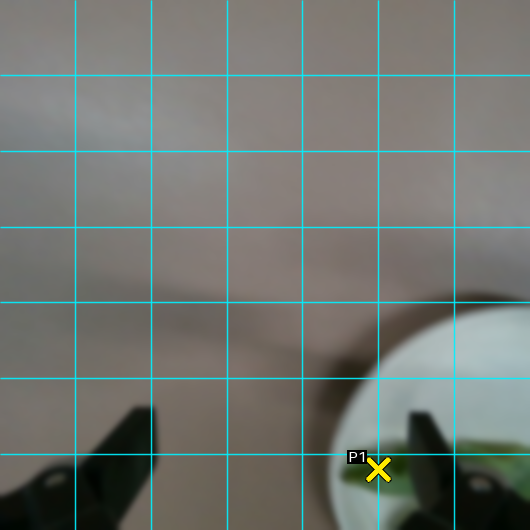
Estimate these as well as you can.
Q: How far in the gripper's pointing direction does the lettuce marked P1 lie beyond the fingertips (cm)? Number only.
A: 8.2
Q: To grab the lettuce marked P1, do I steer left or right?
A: right
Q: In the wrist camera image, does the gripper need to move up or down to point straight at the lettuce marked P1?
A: down
